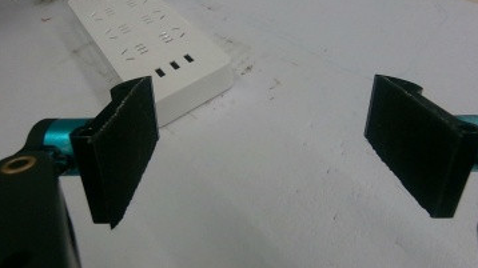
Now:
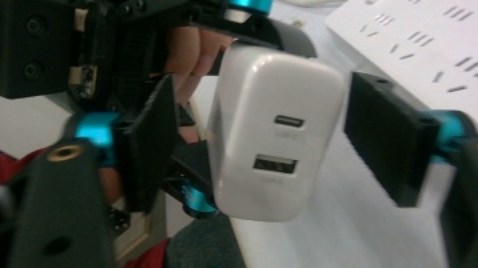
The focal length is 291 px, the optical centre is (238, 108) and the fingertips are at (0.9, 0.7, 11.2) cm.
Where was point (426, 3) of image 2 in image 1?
[135, 8]
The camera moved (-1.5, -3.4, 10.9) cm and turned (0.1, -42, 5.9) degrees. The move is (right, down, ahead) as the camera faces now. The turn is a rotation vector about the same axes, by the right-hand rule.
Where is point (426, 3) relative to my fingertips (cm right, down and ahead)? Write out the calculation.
Same point in image 1: (135, 8)
Lens distortion: small
With the camera's turn undone = (135, 8) rotated by (-0.1, 42, -5.9) degrees = (348, 7)
Shift in x = 348 - 426 = -78 px
Pixels from centre = 348 - 238 = 110 px
Depth = (focal length × move right - pixels from centre × move ahead) / shift = (291 × (-1.5) - 110 × 10.9) / (-78) = (-436.5 - 1199) / (-78) = -1635.5 / (-78) = 21.0 cm
Right of the camera ≈ 13.7 cm
Down from the camera ≈ -7.7 cm
From the fingertips = (right, down, depth) - fingertips = (13.7, -7.7, 21.0) - (0.9, 0.7, 11.2) = (12.8, -8.4, 9.8) cm
Is that point where the fingertips would close? no
